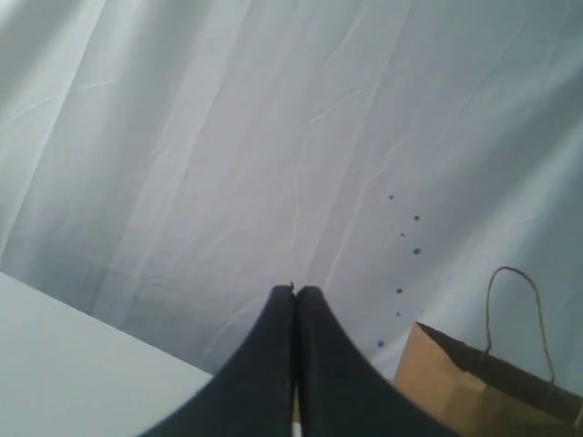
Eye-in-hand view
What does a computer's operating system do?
It manages the computer's hardware and lets other programs run on it.
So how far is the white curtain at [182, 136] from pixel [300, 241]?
28.3 centimeters.
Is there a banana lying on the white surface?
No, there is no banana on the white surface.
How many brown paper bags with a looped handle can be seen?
One
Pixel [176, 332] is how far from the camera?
81.7 centimeters.
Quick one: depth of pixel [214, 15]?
78.9 centimeters.
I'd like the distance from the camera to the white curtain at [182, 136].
80.2 centimeters.
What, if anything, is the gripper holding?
Nothing that can be seen
